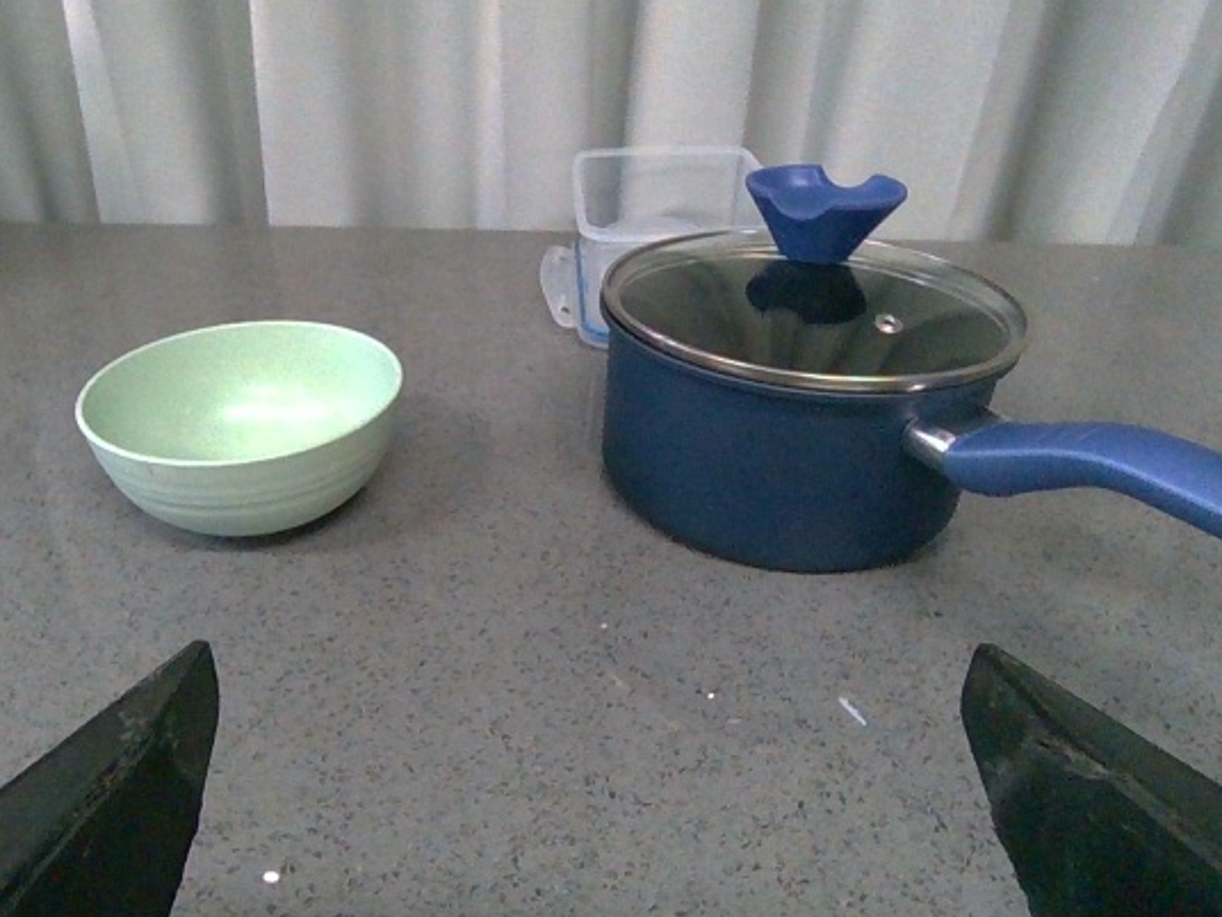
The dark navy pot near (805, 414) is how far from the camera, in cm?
32.2 cm.
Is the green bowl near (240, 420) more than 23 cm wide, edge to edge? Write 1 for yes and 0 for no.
0
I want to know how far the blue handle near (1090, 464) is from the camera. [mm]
270 mm.
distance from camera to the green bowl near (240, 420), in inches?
17.3 in.
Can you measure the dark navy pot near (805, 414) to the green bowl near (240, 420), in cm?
26.2 cm.
